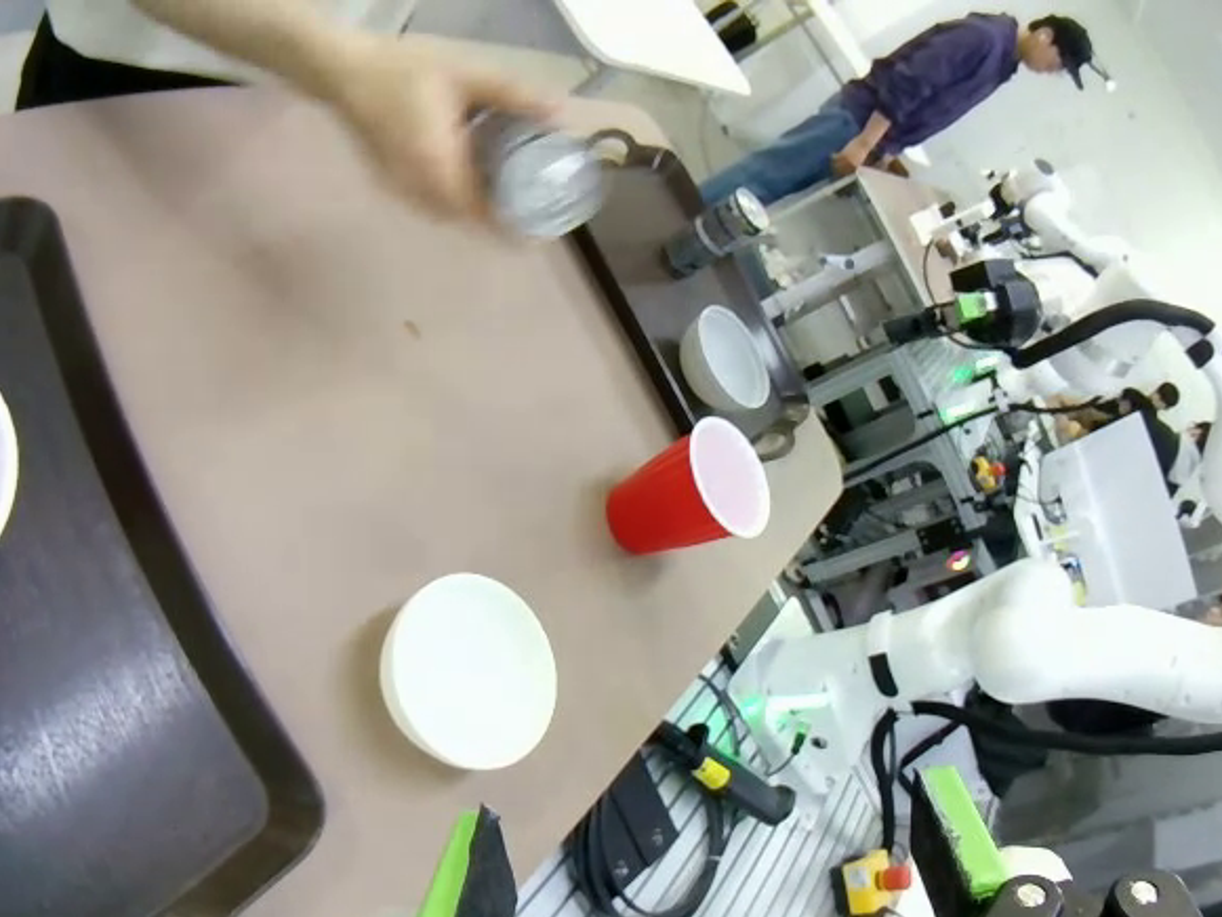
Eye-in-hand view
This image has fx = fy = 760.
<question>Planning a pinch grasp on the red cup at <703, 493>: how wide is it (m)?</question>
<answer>0.077 m</answer>
